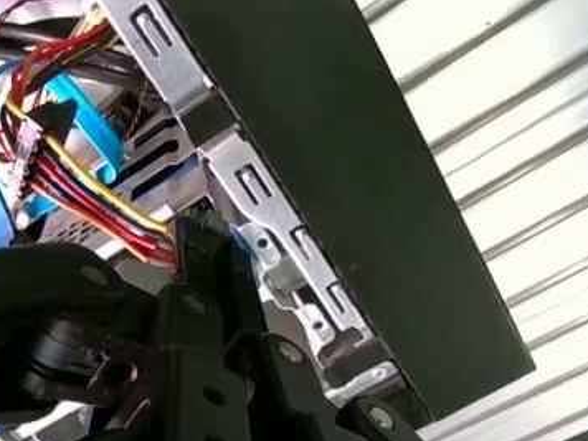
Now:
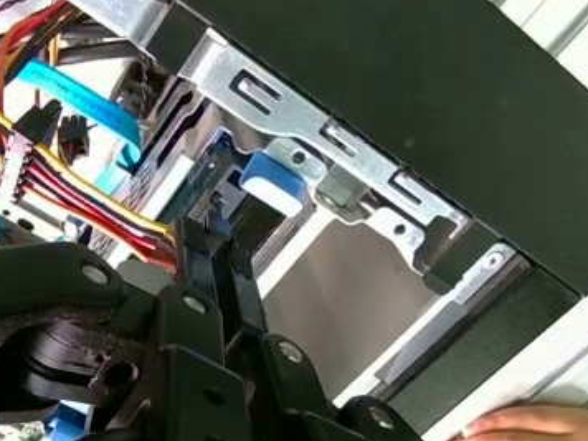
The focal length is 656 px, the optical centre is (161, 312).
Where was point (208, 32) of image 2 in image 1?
[235, 125]
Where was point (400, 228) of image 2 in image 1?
[318, 324]
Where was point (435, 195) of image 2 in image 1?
[356, 310]
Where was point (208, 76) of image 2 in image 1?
[221, 159]
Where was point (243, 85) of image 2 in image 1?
[246, 175]
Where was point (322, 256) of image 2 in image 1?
hidden
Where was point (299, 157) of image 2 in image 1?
[263, 243]
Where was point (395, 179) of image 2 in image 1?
[332, 287]
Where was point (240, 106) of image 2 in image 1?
[237, 191]
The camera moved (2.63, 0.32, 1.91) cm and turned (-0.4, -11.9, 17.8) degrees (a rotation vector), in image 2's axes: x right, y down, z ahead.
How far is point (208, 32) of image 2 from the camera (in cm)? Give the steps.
Same point in image 1: (235, 125)
Lens distortion: small
Without the rotation = (235, 125) rotated by (0.4, 11.9, -17.8) degrees = (311, 77)
Disparity in x = 311 − 208 = 103 px
Pixels from centre = 311 − 161 = 150 px
Depth = (focal length × move right − pixels from centre × move ahead) ÷ disparity = (656 × 2.63 − 150 × 1.91) ÷ 103 = (1725.28 − 286.5) ÷ 103 = 1438.78 ÷ 103 = 14.0 cm
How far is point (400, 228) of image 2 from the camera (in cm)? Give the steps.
Same point in image 1: (318, 324)
Lens distortion: small
Without the rotation = (318, 324) rotated by (0.4, 11.9, -17.8) degrees = (465, 246)
Disparity in x = 465 − 400 = 65 px
Pixels from centre = 465 − 161 = 304 px
Depth = (focal length × move right − pixels from centre × move ahead) ÷ disparity = (656 × 2.63 − 304 × 1.91) ÷ 65 = (1725.28 − 580.64) ÷ 65 = 1144.64 ÷ 65 = 17.6 cm
